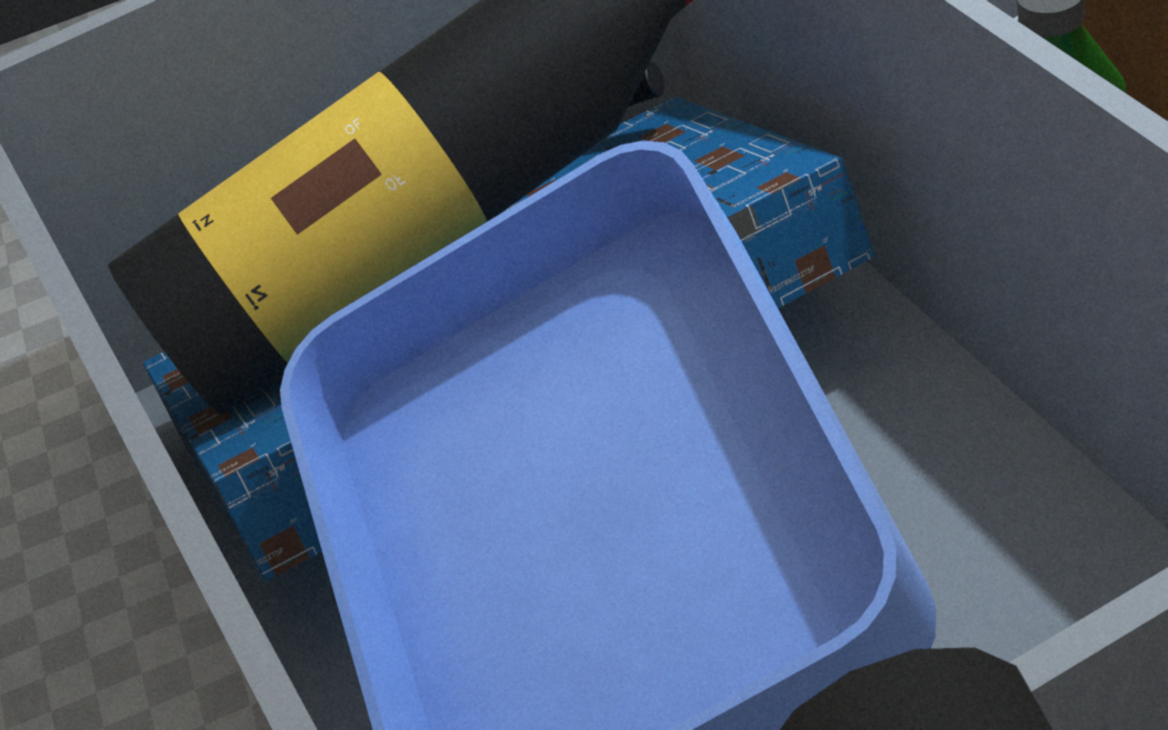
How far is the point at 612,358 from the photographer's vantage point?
2.672 ft

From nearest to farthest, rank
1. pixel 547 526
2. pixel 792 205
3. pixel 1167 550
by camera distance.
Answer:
pixel 547 526 → pixel 1167 550 → pixel 792 205

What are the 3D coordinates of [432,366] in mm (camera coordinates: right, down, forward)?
(-68, 1, 857)

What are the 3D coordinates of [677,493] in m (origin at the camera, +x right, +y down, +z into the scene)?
(0.037, 0.051, 0.763)

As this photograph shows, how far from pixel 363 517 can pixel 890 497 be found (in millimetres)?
257

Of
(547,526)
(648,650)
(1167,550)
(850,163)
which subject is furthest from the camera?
(850,163)

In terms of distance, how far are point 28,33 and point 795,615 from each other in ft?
2.988

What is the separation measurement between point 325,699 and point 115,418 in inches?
8.61

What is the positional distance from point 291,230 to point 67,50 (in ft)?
0.582

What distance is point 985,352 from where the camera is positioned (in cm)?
95.8

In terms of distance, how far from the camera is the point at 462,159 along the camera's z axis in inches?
34.64

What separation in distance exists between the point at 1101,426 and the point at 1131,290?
0.102m

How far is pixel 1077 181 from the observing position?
31.29 inches

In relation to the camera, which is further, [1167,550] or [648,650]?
[1167,550]

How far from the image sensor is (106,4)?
141.4 cm

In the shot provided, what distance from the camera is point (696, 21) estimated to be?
1098 millimetres

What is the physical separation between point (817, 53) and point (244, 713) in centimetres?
42.8

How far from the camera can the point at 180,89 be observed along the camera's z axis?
3.266ft

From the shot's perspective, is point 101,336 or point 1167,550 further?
point 1167,550

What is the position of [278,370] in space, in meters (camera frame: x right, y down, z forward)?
(-0.143, 0.002, 0.904)

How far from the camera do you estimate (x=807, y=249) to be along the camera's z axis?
93.0 cm

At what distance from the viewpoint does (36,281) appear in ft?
3.898

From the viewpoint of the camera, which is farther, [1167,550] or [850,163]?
[850,163]
